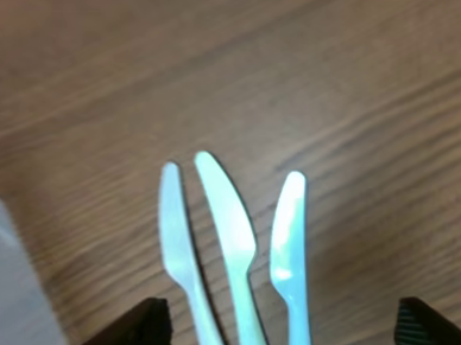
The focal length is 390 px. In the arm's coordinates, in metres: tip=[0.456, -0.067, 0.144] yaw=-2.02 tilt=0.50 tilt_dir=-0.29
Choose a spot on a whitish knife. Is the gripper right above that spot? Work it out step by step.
Whitish knife: pixel (286, 238)
Where the gripper would land: (297, 245)
Offset right in the picture ~ -0.006 m
Offset up in the picture ~ 0.004 m
Picture right, in the arm's axes = (cos(yaw), sin(yaw)) = (cos(-2.02), sin(-2.02)) = (-0.434, -0.901)
Picture up, in the arm's axes = (-sin(yaw), cos(yaw)) = (0.901, -0.434)
Move = offset right * picture right + offset up * picture up = -0.006 * (-0.434, -0.901) + 0.004 * (0.901, -0.434) = (0.006, 0.004) m
New position = tip + move = (0.456, -0.067) + (0.006, 0.004) = (0.462, -0.063) m
Distance to move = sqrt(0.006**2 + 0.004**2) = 0.007 m
Lined up (within 0.02 m)? 0.007 < 0.02, so yes
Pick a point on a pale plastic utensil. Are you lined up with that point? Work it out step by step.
Pale plastic utensil: pixel (178, 256)
Where the gripper would land: (297, 245)
Offset right in the picture ~ -0.076 m
Offset up in the picture ~ -0.009 m
Picture right, in the arm's axes = (cos(yaw), sin(yaw)) = (cos(-2.02), sin(-2.02)) = (-0.434, -0.901)
Picture up, in the arm's axes = (-sin(yaw), cos(yaw)) = (0.901, -0.434)
Move = offset right * picture right + offset up * picture up = -0.076 * (-0.434, -0.901) + (-0.009) * (0.901, -0.434) = (0.025, 0.072) m
New position = tip + move = (0.456, -0.067) + (0.025, 0.072) = (0.481, 0.005) m
Distance to move = sqrt(0.025**2 + 0.072**2) = 0.076 m
Lined up (within 0.02 m)? 0.076 >= 0.02, so no
